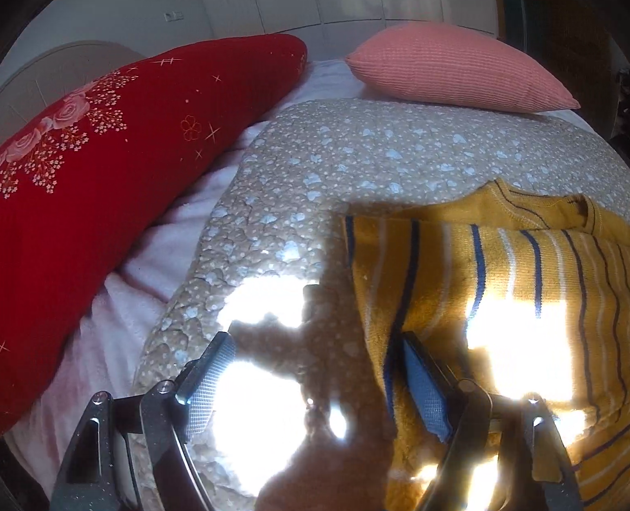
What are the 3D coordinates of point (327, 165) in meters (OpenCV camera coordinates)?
(0.013, -0.095, 0.252)

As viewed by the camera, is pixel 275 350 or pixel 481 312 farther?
pixel 275 350

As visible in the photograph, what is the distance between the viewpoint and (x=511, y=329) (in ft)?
0.339

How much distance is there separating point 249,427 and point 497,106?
0.517m

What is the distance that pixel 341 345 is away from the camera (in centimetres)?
13.5

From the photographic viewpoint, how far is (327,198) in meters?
0.220

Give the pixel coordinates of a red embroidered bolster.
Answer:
(93, 177)

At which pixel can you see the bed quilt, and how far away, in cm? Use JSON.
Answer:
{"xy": [358, 157], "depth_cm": 25.2}

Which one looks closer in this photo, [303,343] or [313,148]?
[303,343]

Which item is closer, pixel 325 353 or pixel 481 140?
pixel 325 353

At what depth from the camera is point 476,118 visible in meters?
0.282

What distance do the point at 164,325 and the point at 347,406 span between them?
0.140m

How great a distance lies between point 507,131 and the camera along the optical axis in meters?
0.250

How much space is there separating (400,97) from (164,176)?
365mm

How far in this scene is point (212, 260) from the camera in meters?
0.193

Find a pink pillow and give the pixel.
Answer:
(452, 67)

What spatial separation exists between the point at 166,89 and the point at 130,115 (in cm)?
5.8

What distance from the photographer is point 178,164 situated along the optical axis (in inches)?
9.27

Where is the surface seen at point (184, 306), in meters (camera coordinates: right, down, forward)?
(-0.098, 0.037, 0.167)

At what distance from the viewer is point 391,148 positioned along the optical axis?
0.252 metres
